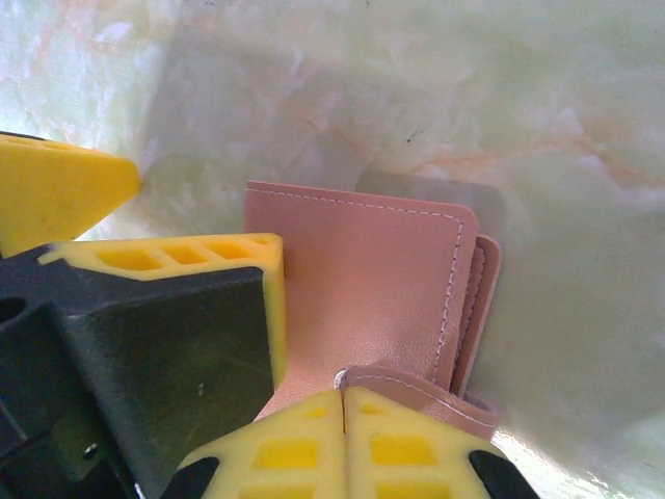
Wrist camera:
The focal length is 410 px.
[request] Estimate how far from the lens the surface at [405, 467] is.
a) 41.1 cm b) 6.0 cm c) 21.7 cm d) 11.4 cm
[reply] b) 6.0 cm
[request] Estimate how far from the lens the card holder seen at [364, 281] is.
a) 10.6 cm b) 5.9 cm
[reply] a) 10.6 cm
[request] Estimate how far from the lens the surface at [630, 253] is.
a) 4.3 cm b) 8.5 cm c) 2.2 cm
[reply] b) 8.5 cm
[request] Estimate how far from the lens the surface at [122, 351] is.
a) 12.9 cm b) 6.3 cm
[reply] b) 6.3 cm
[request] Estimate how far from the lens the surface at [160, 84] is.
a) 16.7 cm b) 31.6 cm
[reply] a) 16.7 cm
[request] Estimate how far from the lens the surface at [147, 237] is.
a) 2.6 cm b) 5.0 cm c) 9.5 cm d) 18.1 cm
[reply] d) 18.1 cm
[request] the depth at the surface at [136, 393]?
a) 6.7 cm b) 4.1 cm
[reply] a) 6.7 cm
